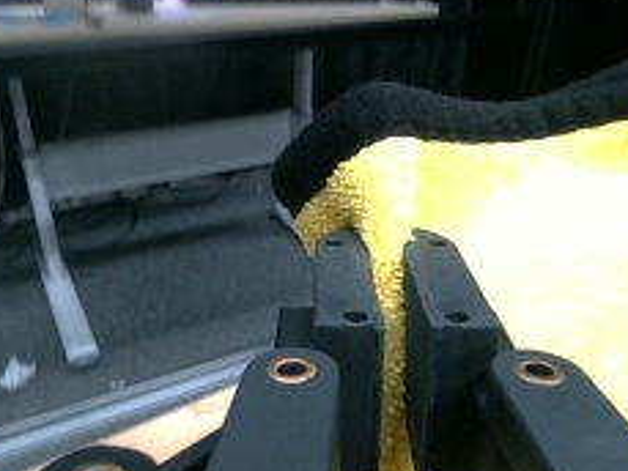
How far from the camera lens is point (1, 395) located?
126.6 centimetres

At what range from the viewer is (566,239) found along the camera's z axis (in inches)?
5.27

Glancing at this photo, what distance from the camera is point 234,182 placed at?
2174 millimetres

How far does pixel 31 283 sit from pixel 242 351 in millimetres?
645

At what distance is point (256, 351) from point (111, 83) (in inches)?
36.00

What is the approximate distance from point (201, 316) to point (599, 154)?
1.44 m

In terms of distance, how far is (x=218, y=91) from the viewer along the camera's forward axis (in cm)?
195.3

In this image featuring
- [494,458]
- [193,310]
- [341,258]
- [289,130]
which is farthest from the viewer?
[289,130]

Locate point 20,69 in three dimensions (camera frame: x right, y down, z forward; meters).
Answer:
(-0.423, -0.239, 0.862)

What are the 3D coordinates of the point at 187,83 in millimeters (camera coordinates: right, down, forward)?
(-398, -478, 1886)

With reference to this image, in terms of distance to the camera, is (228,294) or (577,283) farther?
(228,294)

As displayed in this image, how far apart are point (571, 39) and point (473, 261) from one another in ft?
4.73

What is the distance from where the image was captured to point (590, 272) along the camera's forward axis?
0.436 ft

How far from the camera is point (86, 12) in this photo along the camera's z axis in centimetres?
104.0

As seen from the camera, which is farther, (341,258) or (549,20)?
(549,20)

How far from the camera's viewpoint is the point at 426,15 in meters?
1.22

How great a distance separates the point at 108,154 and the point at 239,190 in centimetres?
65.2

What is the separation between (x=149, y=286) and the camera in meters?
1.63

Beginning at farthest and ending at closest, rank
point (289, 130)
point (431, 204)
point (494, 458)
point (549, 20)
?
point (289, 130)
point (549, 20)
point (431, 204)
point (494, 458)

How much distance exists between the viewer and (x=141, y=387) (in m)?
1.30

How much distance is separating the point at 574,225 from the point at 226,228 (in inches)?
70.73

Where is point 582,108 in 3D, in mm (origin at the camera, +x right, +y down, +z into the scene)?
(65, -31, 143)

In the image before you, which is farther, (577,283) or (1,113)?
(1,113)
